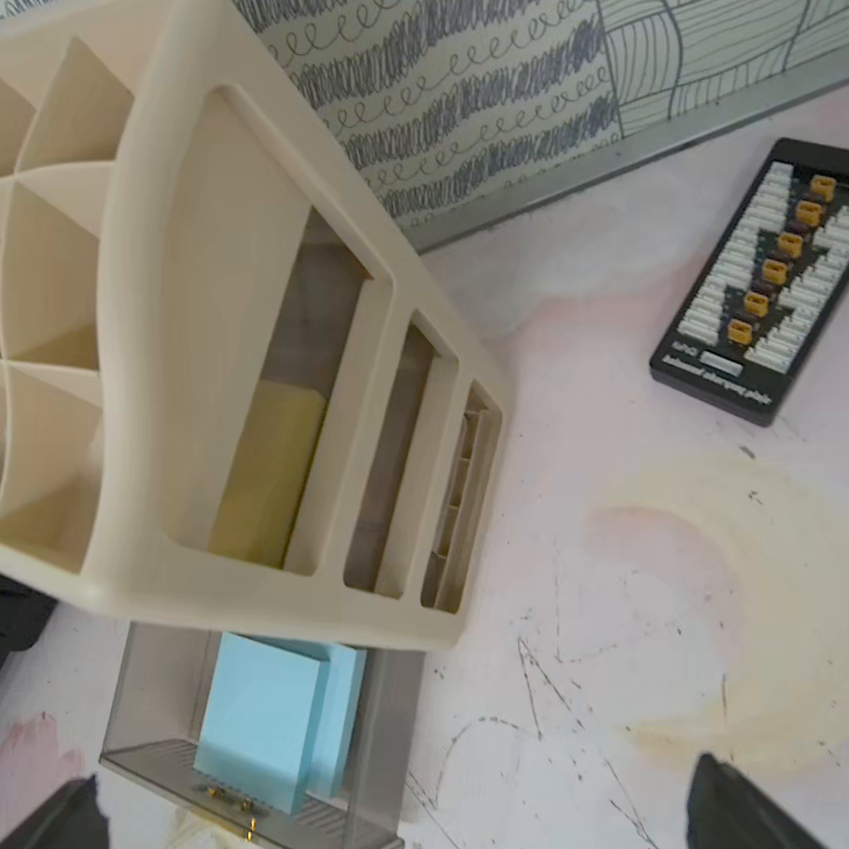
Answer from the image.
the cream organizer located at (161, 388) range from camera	15.8 centimeters
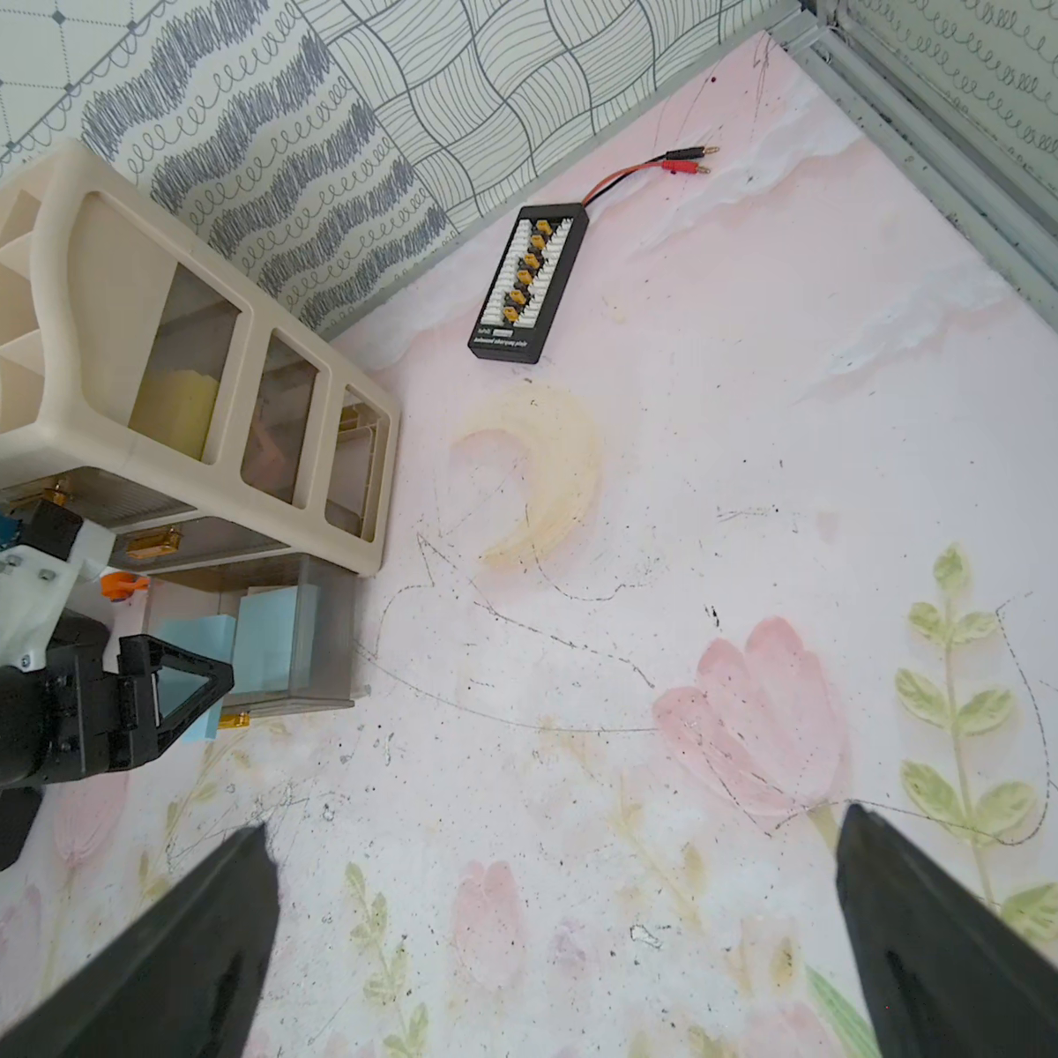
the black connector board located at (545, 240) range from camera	52.9 centimeters
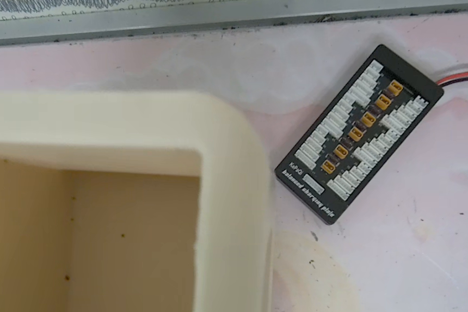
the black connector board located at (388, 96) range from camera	31.6 centimeters
